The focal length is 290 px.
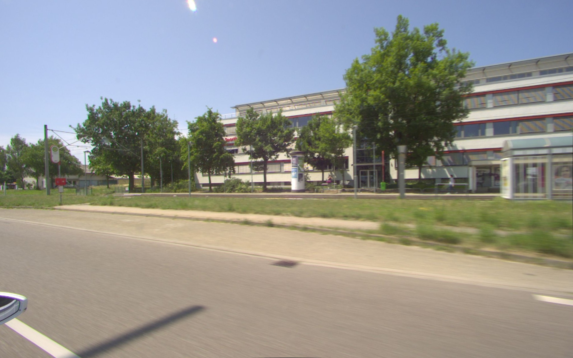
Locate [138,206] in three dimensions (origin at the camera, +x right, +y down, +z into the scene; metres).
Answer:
(-8.68, 1.26, 17.20)

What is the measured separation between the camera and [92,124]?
41.7 m

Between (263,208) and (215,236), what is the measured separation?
17.2 feet

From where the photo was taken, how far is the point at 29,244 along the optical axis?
7.98 m

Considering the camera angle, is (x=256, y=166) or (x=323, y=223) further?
(x=256, y=166)

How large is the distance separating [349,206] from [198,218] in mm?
6897

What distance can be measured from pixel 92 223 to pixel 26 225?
9.33 feet

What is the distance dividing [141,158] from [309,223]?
135 feet

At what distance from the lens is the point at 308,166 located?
43.7m

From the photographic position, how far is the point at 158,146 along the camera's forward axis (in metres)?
41.1

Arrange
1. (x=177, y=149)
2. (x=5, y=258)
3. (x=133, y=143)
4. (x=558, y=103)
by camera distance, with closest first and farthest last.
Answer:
1. (x=5, y=258)
2. (x=558, y=103)
3. (x=177, y=149)
4. (x=133, y=143)

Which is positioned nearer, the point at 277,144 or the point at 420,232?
the point at 420,232

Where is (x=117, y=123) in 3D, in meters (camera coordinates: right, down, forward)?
(-23.92, -8.29, 41.39)

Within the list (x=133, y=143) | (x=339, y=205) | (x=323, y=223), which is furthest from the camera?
(x=133, y=143)

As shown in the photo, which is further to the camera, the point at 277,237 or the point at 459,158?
the point at 459,158

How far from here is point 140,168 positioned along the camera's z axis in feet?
155

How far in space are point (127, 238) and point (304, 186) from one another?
101 feet

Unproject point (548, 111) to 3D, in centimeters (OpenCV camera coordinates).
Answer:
(2826, -760, 3161)

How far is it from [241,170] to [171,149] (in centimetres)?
1137

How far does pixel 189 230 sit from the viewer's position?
970 centimetres

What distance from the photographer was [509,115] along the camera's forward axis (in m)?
33.1

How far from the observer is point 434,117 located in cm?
2528

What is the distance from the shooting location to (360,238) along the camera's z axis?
7799 millimetres
